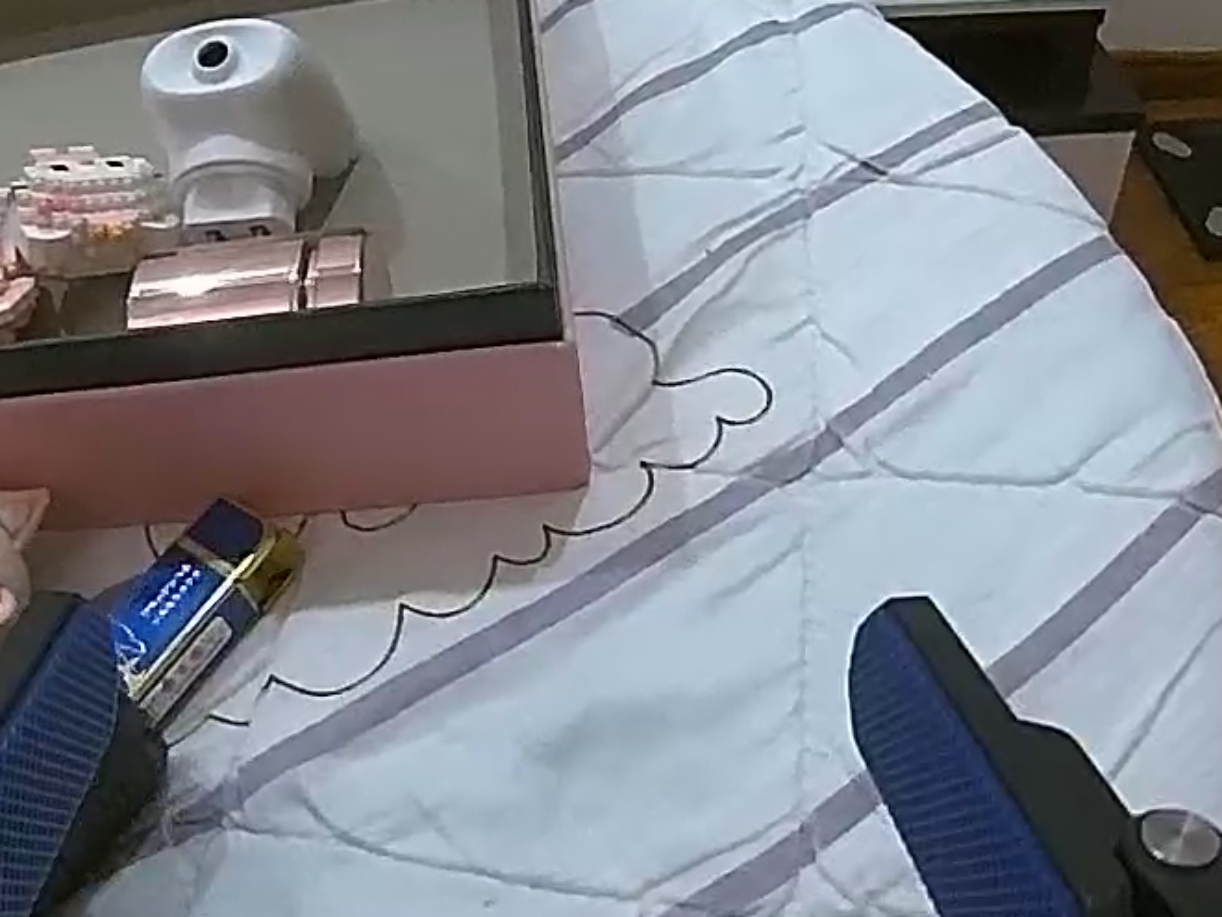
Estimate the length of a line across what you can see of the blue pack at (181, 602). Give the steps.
True size ~ 2.4 cm
Opposite edges: (145, 571), (233, 647)
Size in the image = sqrt((233 - 145)**2 + (647 - 571)**2) = 116 px
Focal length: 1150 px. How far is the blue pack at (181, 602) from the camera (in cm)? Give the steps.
Depth = focal length * true size / size in the image = 1150 * 2.4 / 116 = 23.8 cm
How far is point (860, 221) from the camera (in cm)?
28.7
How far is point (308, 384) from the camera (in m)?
0.222
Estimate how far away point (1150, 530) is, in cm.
21.1
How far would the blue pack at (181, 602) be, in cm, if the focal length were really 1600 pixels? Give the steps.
Depth = focal length * true size / size in the image = 1600 * 2.4 / 116 = 33.1 cm
